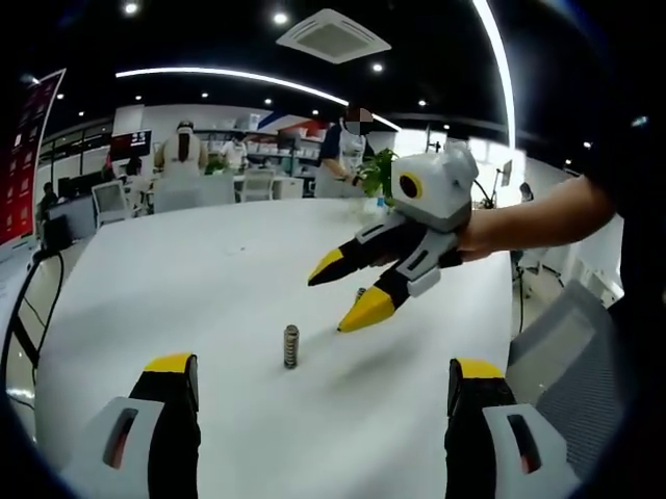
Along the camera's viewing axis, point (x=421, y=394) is 0.196 m out.
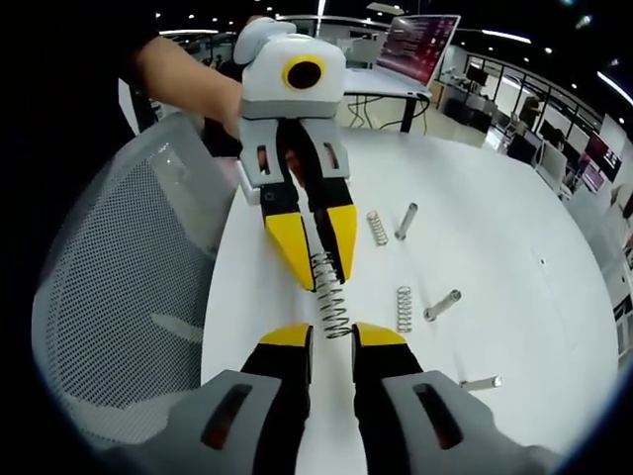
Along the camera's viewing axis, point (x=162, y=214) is 0.196 m out.
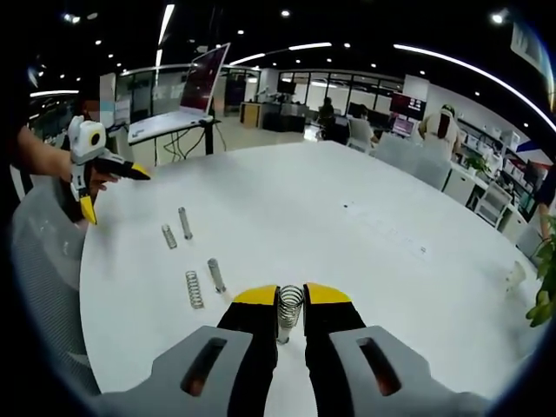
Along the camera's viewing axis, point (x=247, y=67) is 4.955 m out.
